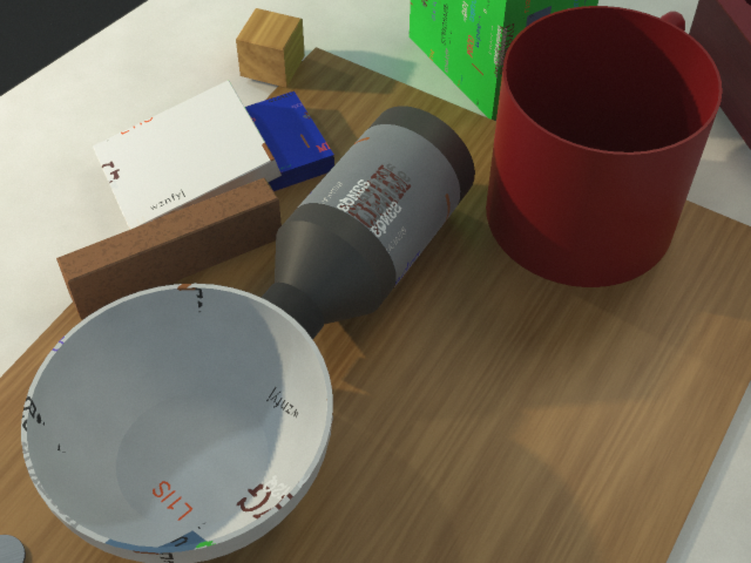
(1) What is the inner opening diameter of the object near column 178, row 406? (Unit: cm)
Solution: 12 centimetres
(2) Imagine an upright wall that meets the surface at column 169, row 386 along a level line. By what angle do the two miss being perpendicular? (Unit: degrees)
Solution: 35 deg
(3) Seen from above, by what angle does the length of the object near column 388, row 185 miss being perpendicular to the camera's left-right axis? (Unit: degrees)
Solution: 32 deg
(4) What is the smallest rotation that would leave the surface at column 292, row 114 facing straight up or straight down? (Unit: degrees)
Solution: 0 deg
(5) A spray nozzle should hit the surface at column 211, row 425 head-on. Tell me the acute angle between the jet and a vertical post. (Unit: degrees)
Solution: 0 deg
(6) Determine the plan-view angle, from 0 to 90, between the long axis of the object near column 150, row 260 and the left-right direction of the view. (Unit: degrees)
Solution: 29 deg
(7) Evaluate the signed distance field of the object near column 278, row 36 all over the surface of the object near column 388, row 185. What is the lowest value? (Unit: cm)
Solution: 8 centimetres
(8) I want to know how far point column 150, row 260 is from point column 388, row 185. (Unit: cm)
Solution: 12 centimetres
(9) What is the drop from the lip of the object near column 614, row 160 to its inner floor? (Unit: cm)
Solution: 9 centimetres
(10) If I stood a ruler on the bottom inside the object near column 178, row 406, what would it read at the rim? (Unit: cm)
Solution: 4 centimetres
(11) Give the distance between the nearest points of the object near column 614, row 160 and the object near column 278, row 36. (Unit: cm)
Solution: 13 centimetres
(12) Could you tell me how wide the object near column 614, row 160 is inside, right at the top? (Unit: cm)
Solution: 10 centimetres
